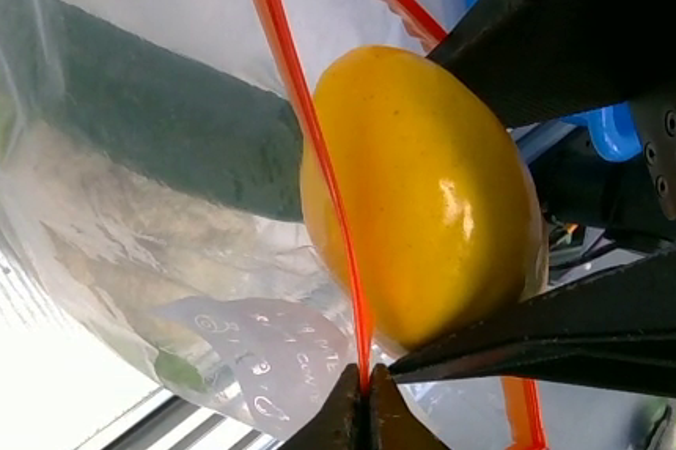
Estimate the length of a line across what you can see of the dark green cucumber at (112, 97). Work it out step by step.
Actual size ≈ 5.9 cm
Edges: (91, 147), (139, 37)
Apparent size = √((139 - 91)² + (147 - 37)²) = 120 px
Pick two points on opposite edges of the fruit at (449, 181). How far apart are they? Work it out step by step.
Actual size ≈ 4.0 cm
Edges: (347, 208), (522, 162)
Apparent size = √((522 - 347)² + (208 - 162)²) = 181 px
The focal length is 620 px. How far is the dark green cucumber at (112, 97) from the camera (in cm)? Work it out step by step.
Depth = focal length · actual size / apparent size = 620 · 5.9 / 120 = 30.5 cm
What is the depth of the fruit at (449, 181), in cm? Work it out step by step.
Depth = focal length · actual size / apparent size = 620 · 4.0 / 181 = 13.7 cm
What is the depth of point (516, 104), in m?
0.17
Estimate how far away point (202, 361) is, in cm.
35.9
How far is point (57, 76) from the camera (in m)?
0.28
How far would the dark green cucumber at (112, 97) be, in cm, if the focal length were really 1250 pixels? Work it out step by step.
Depth = focal length · actual size / apparent size = 1250 · 5.9 / 120 = 61.5 cm
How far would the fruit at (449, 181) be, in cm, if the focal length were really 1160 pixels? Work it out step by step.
Depth = focal length · actual size / apparent size = 1160 · 4.0 / 181 = 25.6 cm
